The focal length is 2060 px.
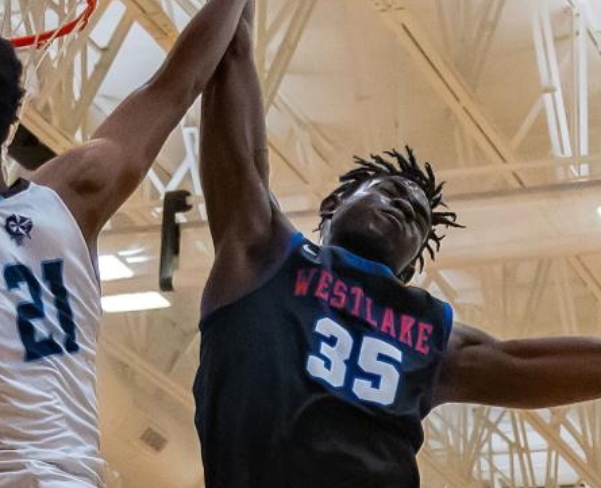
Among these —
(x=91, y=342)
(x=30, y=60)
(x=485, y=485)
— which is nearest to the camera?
(x=91, y=342)

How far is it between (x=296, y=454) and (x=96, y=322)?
0.71m

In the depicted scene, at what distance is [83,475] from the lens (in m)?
3.66

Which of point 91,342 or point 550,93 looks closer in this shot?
point 91,342

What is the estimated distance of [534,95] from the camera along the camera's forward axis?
17.0 metres

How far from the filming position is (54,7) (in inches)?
310

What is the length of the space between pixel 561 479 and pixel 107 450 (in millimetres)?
7756

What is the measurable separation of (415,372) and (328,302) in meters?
0.25

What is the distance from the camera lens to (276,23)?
1427 cm

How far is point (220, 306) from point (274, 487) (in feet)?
1.51

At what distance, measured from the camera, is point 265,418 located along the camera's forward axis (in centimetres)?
444

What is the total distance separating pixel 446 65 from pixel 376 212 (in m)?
9.51

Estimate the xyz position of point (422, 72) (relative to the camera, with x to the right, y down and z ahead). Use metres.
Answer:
(0.86, -1.21, 14.65)

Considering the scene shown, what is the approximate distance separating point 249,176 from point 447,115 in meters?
12.7

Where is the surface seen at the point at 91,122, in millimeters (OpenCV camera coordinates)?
(-1632, -948, 16054)

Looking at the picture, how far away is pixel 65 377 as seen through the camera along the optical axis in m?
3.70

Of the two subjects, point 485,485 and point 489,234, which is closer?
point 489,234

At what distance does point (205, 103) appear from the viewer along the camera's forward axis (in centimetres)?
472

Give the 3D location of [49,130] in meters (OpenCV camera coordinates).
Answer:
(-1.78, -0.80, 14.55)

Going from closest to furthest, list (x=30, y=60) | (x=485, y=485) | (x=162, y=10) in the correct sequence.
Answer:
1. (x=30, y=60)
2. (x=162, y=10)
3. (x=485, y=485)

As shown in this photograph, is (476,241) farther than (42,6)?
Yes

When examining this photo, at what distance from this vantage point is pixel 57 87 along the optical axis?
14.5m

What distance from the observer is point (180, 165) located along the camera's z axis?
57.2 feet
